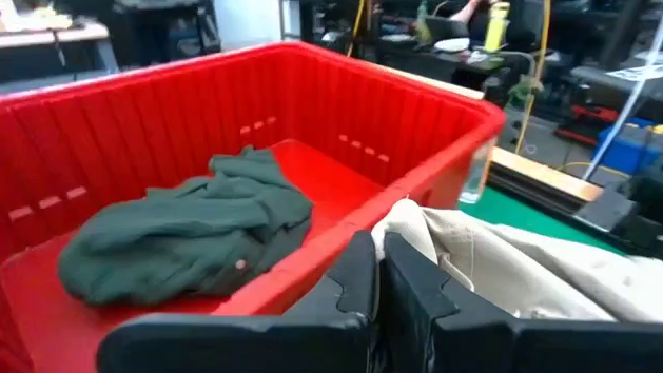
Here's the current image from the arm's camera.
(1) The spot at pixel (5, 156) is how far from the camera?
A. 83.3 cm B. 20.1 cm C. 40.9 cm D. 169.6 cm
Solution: C
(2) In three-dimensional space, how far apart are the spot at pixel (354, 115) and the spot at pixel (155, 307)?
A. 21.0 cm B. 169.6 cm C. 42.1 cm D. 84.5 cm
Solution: C
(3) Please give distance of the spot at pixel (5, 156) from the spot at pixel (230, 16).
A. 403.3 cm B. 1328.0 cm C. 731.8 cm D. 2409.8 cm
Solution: A
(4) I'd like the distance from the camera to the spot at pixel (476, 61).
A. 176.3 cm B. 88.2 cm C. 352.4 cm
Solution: A
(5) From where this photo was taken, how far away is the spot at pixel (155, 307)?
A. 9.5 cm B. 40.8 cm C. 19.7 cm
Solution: B
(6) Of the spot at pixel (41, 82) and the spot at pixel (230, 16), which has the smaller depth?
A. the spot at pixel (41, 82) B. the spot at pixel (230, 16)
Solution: A
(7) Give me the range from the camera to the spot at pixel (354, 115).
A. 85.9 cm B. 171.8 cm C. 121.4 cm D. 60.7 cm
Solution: D
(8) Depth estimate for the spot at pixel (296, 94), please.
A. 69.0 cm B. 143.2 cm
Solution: A
